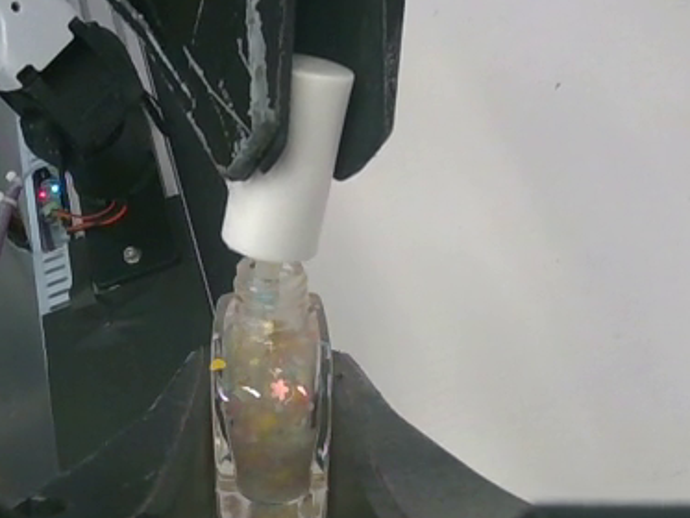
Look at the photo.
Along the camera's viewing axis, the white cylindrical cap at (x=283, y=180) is 4.3 inches out.
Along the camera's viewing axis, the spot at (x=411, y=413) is 18.2 inches out.
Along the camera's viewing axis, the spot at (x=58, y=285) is 21.3 inches out.
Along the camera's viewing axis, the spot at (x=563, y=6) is 24.8 inches out.
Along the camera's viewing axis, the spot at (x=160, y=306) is 20.4 inches out.
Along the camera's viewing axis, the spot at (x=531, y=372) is 18.4 inches out.
